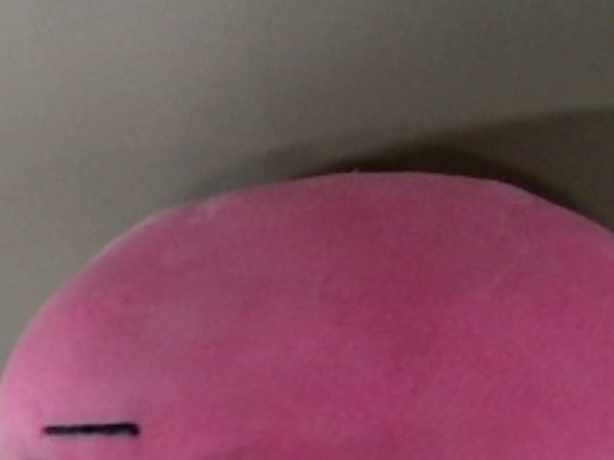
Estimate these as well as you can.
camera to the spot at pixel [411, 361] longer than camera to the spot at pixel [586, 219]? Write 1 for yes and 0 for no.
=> 0
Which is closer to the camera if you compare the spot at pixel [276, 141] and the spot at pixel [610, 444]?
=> The spot at pixel [610, 444]
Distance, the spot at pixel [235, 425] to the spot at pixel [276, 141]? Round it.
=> Approximately 13 centimeters
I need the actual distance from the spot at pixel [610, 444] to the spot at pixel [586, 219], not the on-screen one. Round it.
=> Approximately 9 centimeters
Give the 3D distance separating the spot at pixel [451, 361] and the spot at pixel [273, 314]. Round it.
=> Approximately 4 centimeters
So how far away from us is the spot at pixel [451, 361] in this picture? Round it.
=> Approximately 19 centimeters
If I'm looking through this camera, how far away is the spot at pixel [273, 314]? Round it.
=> Approximately 20 centimeters
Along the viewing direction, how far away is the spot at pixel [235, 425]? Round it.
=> Approximately 18 centimeters
